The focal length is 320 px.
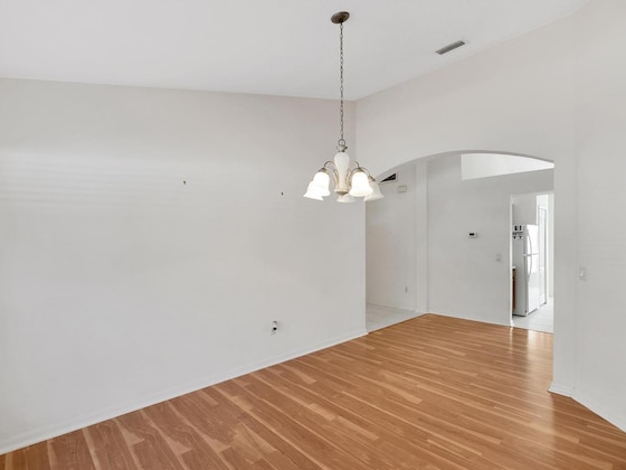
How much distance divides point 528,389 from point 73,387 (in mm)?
4202

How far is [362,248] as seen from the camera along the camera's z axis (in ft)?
16.2

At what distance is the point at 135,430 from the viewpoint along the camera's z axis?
2.77 meters

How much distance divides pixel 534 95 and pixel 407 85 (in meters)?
1.57

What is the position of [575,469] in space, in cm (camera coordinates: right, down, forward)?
(172, 153, 206)

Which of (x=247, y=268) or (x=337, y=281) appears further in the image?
(x=337, y=281)

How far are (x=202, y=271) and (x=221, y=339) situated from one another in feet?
2.67

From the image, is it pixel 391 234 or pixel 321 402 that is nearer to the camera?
pixel 321 402

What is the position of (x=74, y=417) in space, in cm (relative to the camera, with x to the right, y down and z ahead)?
(-204, 157, 284)

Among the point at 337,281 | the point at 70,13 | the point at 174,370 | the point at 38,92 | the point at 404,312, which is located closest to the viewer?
the point at 70,13

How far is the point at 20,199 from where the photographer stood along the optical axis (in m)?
2.65

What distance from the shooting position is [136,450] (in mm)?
2504

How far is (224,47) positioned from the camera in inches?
107

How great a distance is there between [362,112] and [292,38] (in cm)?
227

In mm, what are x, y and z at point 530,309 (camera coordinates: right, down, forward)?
(4174, 1425, 6043)

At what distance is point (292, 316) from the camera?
13.9 ft

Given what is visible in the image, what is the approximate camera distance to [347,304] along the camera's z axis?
4813 mm

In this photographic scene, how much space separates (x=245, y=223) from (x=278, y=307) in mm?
1157

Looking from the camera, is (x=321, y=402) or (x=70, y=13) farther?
(x=321, y=402)

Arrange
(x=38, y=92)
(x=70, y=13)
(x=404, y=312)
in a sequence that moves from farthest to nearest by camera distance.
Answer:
(x=404, y=312), (x=38, y=92), (x=70, y=13)

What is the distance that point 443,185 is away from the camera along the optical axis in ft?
20.2

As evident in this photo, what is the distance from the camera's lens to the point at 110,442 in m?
2.62

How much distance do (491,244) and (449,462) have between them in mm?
4163
